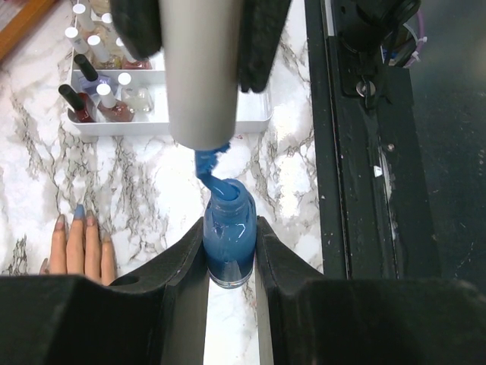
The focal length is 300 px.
The estimated distance from the blue nail-polish bottle seen at (230, 220) to the white tray seen at (255, 110) is 352 millimetres.
Seen from the camera, of the white tray and the blue nail-polish bottle the further one is the white tray.
The blue nail-polish bottle is approximately 20 millimetres in width.
